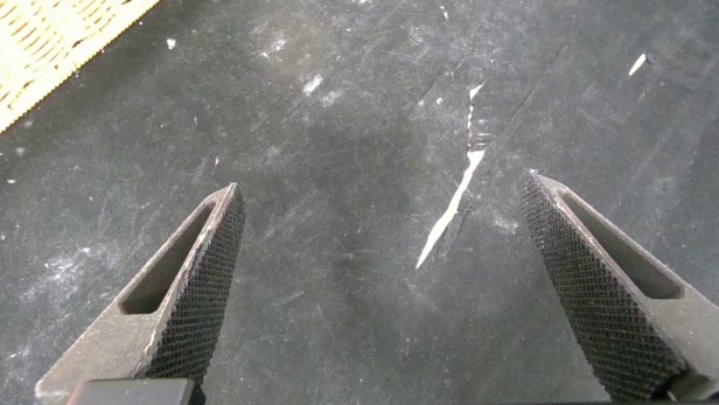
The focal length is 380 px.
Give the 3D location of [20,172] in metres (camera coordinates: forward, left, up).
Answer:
(0.201, 0.186, 0.017)

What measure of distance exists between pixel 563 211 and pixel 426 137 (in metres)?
0.14

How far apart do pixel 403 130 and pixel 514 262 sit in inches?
4.10

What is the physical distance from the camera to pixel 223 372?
192 millimetres

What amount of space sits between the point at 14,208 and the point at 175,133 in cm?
9.1

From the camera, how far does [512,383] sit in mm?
212

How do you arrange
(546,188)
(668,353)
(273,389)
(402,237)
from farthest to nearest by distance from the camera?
(402,237) → (273,389) → (546,188) → (668,353)

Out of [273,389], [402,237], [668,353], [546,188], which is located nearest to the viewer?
[668,353]

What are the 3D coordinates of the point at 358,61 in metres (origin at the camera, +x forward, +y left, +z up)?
(0.241, 0.000, 0.090)

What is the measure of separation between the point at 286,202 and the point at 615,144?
220mm

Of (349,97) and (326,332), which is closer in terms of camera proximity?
(326,332)

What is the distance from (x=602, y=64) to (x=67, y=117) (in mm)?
346

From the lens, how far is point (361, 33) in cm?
24.6

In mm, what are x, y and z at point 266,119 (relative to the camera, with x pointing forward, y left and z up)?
(225, 56, 50)

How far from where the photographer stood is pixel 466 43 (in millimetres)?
255

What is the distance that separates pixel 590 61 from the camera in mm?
266

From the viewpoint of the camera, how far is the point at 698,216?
0.25 meters

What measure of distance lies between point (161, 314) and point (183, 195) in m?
0.15

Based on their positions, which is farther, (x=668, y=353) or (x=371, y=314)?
(x=371, y=314)

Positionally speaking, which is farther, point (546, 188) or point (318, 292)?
point (318, 292)

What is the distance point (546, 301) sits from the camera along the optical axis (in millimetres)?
225

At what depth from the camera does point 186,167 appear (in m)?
0.21

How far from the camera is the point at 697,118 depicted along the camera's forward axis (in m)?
0.27
